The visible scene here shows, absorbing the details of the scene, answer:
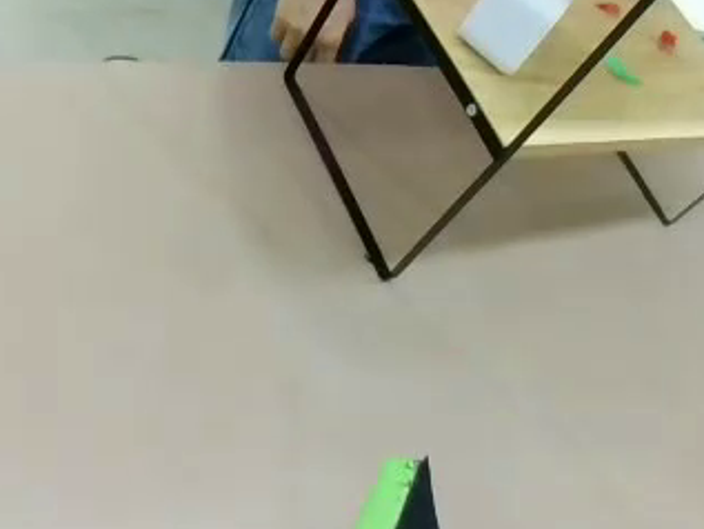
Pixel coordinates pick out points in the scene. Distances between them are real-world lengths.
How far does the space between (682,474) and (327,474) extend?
1.243 feet

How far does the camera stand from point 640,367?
77.3 cm

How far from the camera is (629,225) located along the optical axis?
0.907m

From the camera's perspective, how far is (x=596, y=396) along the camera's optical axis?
2.388 feet

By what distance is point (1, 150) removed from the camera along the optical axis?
55.5cm

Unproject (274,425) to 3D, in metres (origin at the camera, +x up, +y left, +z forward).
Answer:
(-0.115, 0.055, 0.563)

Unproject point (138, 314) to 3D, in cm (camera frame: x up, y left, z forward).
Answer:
(-3.6, 15.3, 55.9)

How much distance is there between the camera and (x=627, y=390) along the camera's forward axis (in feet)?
2.464

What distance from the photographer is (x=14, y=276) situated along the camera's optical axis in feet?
1.683

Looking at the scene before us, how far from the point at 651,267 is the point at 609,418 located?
239mm

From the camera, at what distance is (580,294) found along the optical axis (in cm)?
79.4

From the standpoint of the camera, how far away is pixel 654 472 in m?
0.707

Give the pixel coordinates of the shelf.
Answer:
(662, 101)
